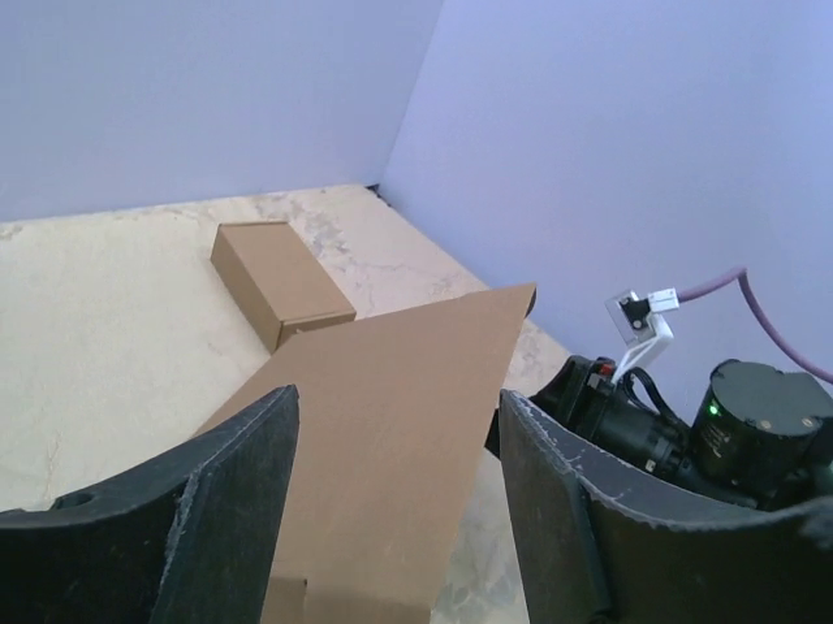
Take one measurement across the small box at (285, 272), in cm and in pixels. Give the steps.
Real size ≈ 10.8 cm
Edges: (237, 305), (313, 254)
Size in the image = sqrt((313 - 237)^2 + (305 - 254)^2) = 92 px
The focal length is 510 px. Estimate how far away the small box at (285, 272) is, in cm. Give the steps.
Distance = focal length * real size / size in the image = 510 * 10.8 / 92 = 59.9 cm
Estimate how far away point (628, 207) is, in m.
0.706
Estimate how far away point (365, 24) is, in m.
0.719
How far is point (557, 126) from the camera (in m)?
0.739
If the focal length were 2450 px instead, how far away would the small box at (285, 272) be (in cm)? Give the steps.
Distance = focal length * real size / size in the image = 2450 * 10.8 / 92 = 287.6 cm
